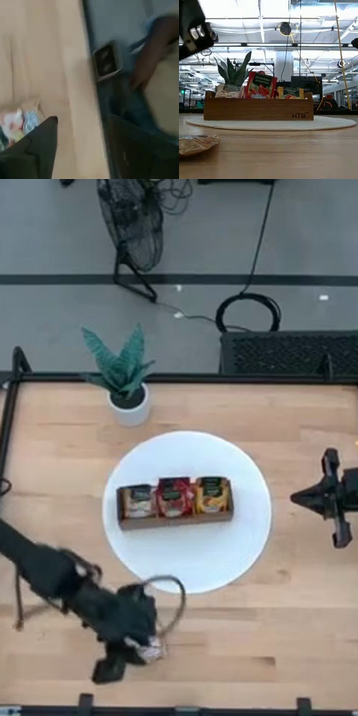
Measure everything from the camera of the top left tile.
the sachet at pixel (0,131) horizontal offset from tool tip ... 8.0 centimeters left
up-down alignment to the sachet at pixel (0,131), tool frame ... 4.3 centimeters down
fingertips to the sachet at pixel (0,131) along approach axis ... 4.9 centimeters
